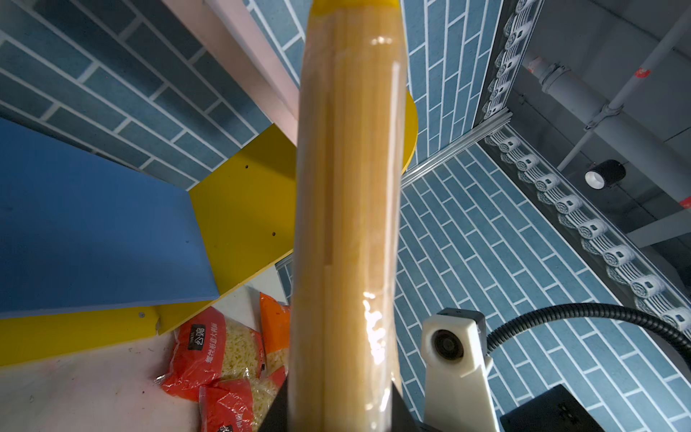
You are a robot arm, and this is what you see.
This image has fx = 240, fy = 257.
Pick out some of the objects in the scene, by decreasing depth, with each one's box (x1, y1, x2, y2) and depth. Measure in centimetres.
1. orange snack bag: [260, 293, 290, 374], 66.8 cm
2. red pasta bag: [159, 307, 265, 401], 44.8 cm
3. red pasta bag: [199, 367, 286, 432], 43.1 cm
4. blue and yellow shelf: [0, 120, 296, 366], 26.7 cm

